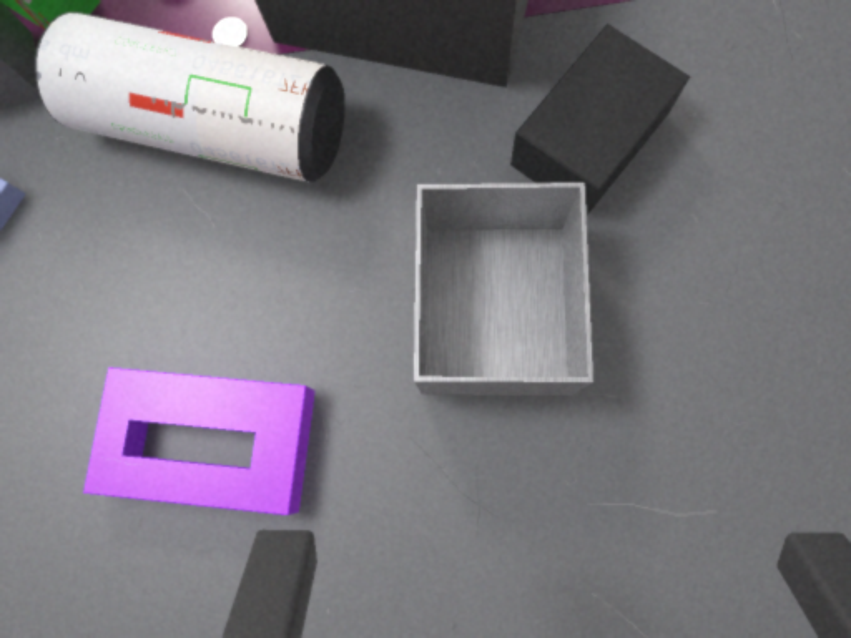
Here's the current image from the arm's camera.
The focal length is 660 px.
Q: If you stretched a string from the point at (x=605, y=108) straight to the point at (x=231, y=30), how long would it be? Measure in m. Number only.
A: 0.200
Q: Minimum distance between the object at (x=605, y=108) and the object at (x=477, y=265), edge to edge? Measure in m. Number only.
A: 0.009
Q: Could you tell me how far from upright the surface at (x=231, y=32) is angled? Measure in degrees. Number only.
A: 90
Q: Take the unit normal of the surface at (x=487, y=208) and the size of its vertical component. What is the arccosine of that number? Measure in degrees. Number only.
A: 90
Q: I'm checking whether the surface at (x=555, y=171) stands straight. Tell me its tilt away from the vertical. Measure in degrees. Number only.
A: 1
